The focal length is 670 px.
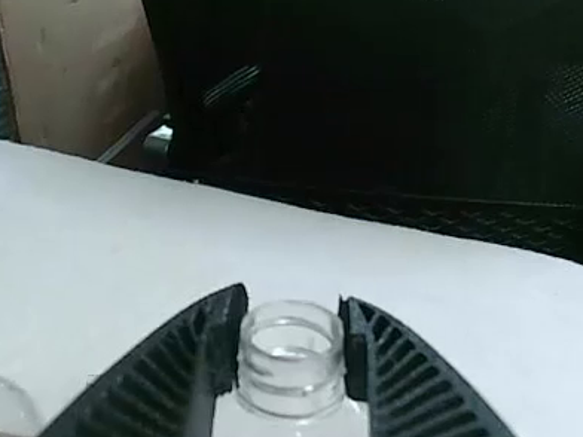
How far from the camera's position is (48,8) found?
938 mm

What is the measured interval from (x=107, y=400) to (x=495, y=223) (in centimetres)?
50.9

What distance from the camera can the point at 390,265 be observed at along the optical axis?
40.3 cm

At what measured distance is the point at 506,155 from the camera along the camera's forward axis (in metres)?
0.533

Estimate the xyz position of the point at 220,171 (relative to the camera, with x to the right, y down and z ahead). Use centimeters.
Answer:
(-6.4, -4.2, 60.9)

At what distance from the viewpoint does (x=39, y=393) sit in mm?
317

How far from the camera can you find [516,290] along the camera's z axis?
385 millimetres

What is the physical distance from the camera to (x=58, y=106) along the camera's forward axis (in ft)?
3.294

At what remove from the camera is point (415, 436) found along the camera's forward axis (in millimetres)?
96

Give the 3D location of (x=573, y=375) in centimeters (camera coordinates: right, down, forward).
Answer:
(13.8, 7.7, 33.1)

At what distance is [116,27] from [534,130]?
768 millimetres

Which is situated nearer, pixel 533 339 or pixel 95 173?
pixel 533 339

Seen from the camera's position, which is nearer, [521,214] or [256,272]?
[256,272]

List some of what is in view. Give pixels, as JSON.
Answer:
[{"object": "clear plastic bottle", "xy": [290, 373]}]

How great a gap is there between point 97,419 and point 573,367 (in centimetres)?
29.5

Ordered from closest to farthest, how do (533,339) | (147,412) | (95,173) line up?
(147,412) < (533,339) < (95,173)

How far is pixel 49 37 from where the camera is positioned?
37.66 inches

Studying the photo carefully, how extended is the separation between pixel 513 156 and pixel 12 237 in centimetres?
37.0
